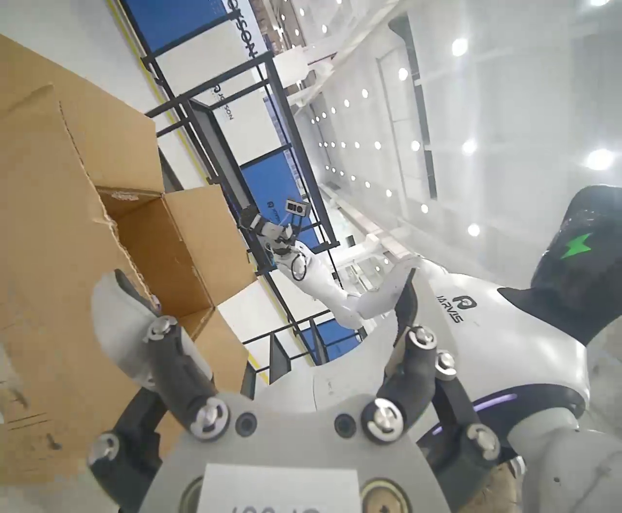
Taking the spot at (411, 401) as the reference, the spot at (186, 20) is farther away by two hundred eight centimetres.
In the real scene, the spot at (417, 162) and the spot at (406, 49) are separated by one hundred ninety-five centimetres, point to point.
Between the spot at (406, 49) and the spot at (193, 377), the one that lies farther from the camera is the spot at (406, 49).
From the look of it, the spot at (417, 162) is four hundred sixty-eight centimetres from the camera.
The spot at (481, 138) sits deeper in the scene than the spot at (224, 184), by two hundred eighty-four centimetres.
The straight-line distance between the spot at (224, 184) and the spot at (193, 377) is one hundred centimetres.
A straight line from the spot at (186, 20) to the spot at (481, 138) would be four hundred sixty centimetres long.
